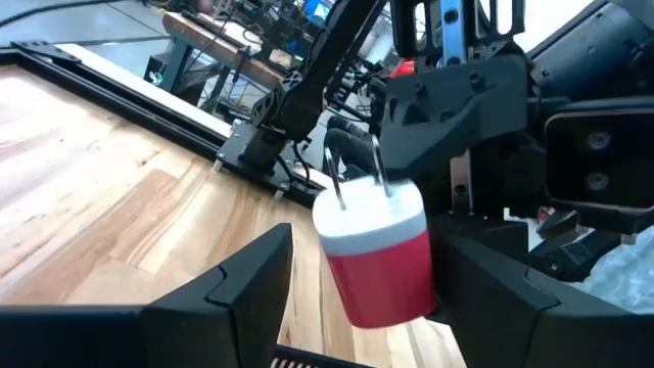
From the lens, the spot at pixel <307, 250> is about 48.8 cm away.
The spot at pixel <168, 203> and the spot at pixel <172, 120> differ in depth, and the closer of them is the spot at pixel <168, 203>.
The z-distance from the camera to the spot at pixel <147, 210> is 38.4 cm.
The spot at pixel <80, 62> is at a depth of 55.4 cm.
